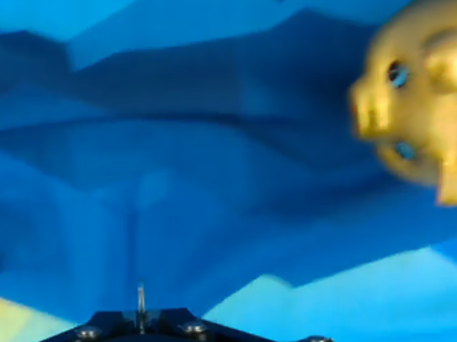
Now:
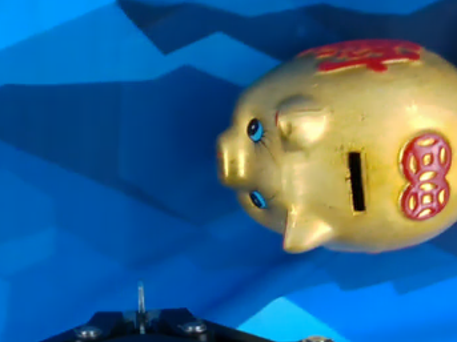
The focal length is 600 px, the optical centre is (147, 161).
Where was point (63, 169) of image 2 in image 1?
[178, 133]
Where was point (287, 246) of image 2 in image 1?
[440, 200]
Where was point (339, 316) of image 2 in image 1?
out of view
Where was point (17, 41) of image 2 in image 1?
[123, 5]
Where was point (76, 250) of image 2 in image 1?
[197, 214]
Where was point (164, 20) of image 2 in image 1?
out of view
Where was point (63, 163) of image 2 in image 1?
[178, 126]
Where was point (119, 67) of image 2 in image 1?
[231, 19]
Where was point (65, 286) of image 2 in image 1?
[189, 251]
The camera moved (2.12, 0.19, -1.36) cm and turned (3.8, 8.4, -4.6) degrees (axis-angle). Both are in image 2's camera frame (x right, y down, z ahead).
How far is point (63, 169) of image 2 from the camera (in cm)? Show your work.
In image 1: (178, 133)
Lens distortion: small
Corrected for the turn = (178, 133) rotated by (-3.8, -8.4, 4.6) degrees = (90, 172)
Parallax in x = 90 - 63 = 27 px
Pixels from centre = 90 - 147 = -57 px
Depth = (focal length * move right - pixels from centre * move ahead) / parallax = (600 * 2.12 - (-57) * (-1.36)) / 27 = (1272 - 77.52) / 27 = 1194.48 / 27 = 44.2 cm
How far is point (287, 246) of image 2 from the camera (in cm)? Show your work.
In image 1: (440, 200)
Lens distortion: small
Corrected for the turn = (440, 200) rotated by (-3.8, -8.4, 4.6) degrees = (334, 256)
Parallax in x = 334 - 287 = 47 px
Pixels from centre = 334 - 147 = 187 px
Depth = (focal length * move right - pixels from centre * move ahead) / parallax = (600 * 2.12 - 187 * (-1.36)) / 47 = (1272 - (-254.32)) / 47 = 1526.32 / 47 = 32.5 cm
